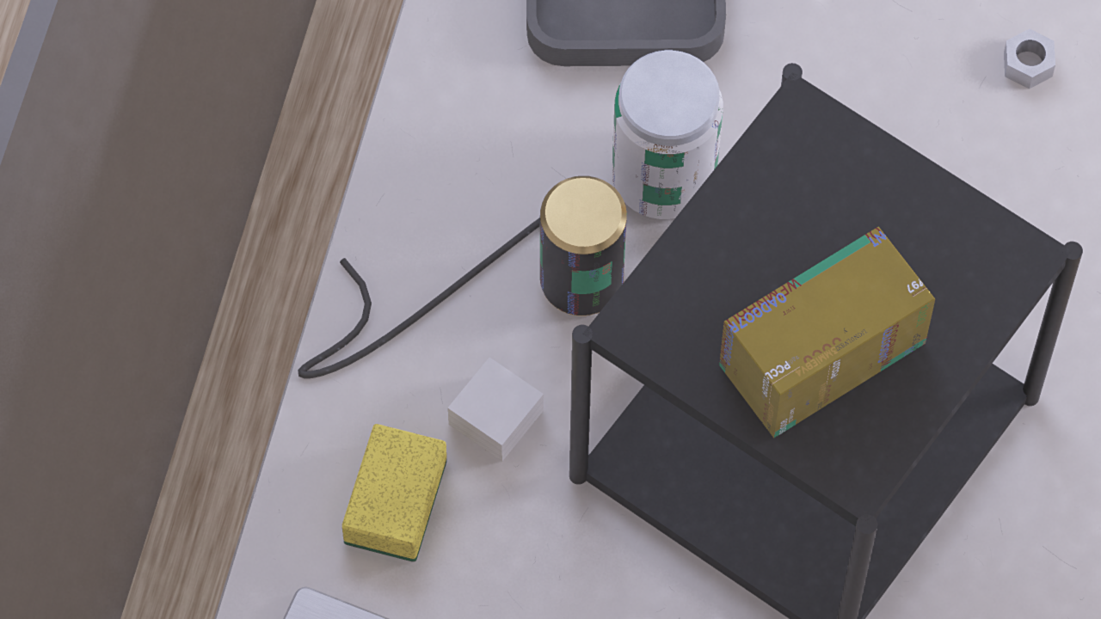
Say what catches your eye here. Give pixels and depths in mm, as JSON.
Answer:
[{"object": "nut", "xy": [1034, 46], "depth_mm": 3150}, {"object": "box", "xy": [826, 332], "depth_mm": 2679}]

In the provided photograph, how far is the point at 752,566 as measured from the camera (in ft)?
9.697

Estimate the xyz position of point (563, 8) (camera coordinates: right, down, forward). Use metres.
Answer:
(0.011, -0.245, 3.171)

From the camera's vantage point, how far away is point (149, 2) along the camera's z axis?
327.5 centimetres

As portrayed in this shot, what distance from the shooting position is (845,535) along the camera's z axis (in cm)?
296.6

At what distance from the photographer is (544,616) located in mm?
2956

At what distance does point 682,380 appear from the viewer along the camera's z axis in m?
2.747

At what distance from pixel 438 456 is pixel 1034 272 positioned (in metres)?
0.490

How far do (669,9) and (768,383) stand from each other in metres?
0.584

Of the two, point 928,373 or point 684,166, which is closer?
point 928,373

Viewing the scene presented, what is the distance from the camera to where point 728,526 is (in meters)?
2.969

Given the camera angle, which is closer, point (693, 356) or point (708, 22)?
point (693, 356)

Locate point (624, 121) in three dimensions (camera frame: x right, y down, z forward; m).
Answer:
(0.057, -0.144, 2.988)

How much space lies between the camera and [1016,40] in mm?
3140

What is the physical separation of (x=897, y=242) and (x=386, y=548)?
1.541 feet

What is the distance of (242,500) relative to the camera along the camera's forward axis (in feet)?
12.537

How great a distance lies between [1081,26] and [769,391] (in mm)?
635

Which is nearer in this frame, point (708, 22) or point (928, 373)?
point (928, 373)
